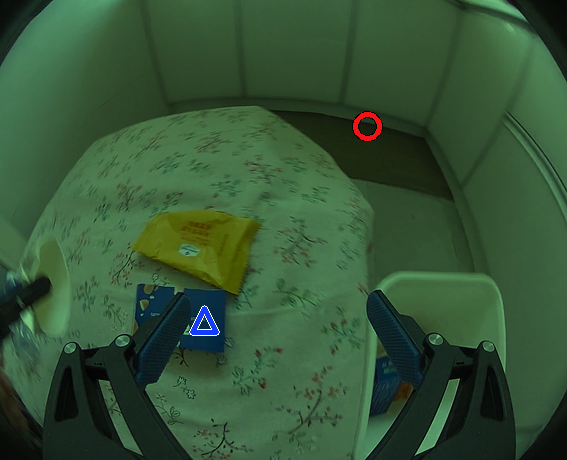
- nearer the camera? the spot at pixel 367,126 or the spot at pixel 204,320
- Comparing how far the spot at pixel 367,126 and the spot at pixel 204,320 are from the camera, the nearer is the spot at pixel 204,320.
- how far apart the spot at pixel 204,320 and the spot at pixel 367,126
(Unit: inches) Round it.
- The distance from the spot at pixel 204,320 to the spot at pixel 367,126 is 37 inches.
